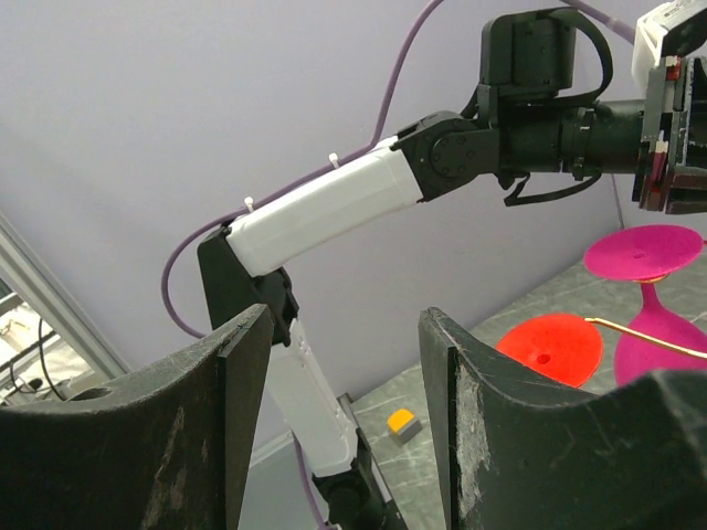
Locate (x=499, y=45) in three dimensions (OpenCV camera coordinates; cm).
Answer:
(10.5, -16.5, 32.8)

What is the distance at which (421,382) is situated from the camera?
82.0 cm

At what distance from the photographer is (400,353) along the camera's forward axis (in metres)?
0.884

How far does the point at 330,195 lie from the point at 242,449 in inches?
10.90

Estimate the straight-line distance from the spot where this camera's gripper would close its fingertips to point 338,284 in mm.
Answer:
660

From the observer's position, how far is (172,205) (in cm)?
70.1

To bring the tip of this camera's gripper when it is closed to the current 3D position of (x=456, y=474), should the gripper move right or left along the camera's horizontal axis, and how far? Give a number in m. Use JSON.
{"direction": "right", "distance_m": 0.024}

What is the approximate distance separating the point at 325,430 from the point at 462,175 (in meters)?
0.321

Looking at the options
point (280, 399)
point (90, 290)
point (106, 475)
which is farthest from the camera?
point (90, 290)

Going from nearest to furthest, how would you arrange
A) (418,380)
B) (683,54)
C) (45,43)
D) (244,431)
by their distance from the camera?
(244,431) → (683,54) → (45,43) → (418,380)

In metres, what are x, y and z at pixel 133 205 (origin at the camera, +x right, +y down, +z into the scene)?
(-0.363, -0.089, 0.685)

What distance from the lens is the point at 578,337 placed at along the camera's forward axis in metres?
0.283

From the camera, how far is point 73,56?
61.6cm

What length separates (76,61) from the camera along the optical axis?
0.619m

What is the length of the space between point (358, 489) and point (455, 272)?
473 mm

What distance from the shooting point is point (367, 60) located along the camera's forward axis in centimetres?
72.4

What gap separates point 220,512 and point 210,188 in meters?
0.674

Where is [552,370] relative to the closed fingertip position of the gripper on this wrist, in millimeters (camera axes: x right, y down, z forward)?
(126, 53, 128)

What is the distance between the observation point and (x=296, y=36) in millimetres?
686

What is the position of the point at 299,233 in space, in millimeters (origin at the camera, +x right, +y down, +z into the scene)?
(-55, -25, 384)

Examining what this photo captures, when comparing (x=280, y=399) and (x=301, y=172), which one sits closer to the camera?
(x=280, y=399)

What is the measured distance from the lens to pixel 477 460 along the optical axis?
80 mm

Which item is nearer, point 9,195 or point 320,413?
point 320,413

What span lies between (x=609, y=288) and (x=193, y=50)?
2.717ft

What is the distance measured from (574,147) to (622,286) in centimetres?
57.7

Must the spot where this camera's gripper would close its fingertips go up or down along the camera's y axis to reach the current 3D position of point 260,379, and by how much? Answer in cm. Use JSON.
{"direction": "down", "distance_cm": 2.0}

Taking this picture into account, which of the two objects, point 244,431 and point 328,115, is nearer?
point 244,431
